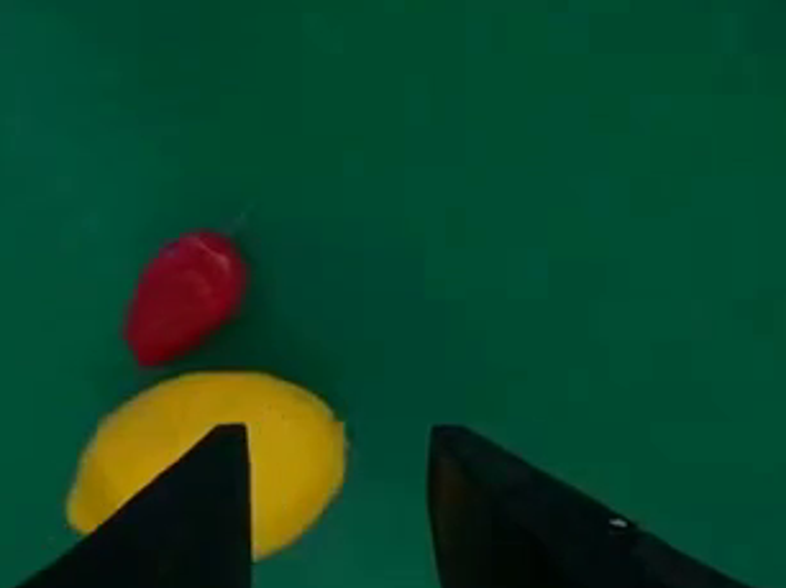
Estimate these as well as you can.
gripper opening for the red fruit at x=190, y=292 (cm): 2.2
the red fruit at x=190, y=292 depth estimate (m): 0.214
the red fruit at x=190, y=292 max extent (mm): 36
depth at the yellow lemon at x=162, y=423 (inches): 7.8
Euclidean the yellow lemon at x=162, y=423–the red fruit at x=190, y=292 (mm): 35
